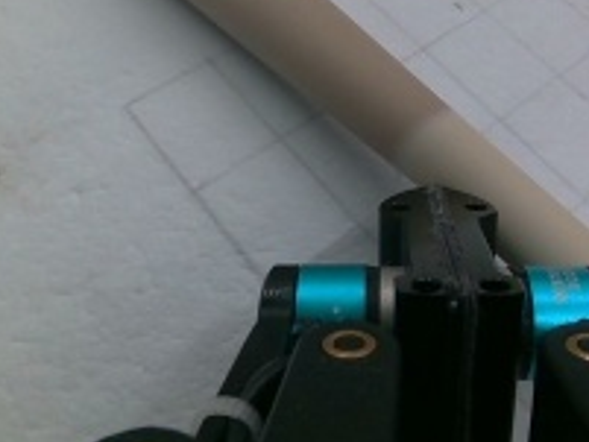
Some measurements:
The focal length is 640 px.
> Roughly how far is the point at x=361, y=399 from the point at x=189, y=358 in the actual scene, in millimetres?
I get 50 mm.
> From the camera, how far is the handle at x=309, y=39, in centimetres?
11.5 cm from the camera.
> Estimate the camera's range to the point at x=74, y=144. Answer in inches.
I'd estimate 4.9 in.
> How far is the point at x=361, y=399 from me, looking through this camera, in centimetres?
Close to 6.1 cm.
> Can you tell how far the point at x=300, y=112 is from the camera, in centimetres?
Close to 12.8 cm.
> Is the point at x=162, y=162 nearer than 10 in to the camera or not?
Yep.
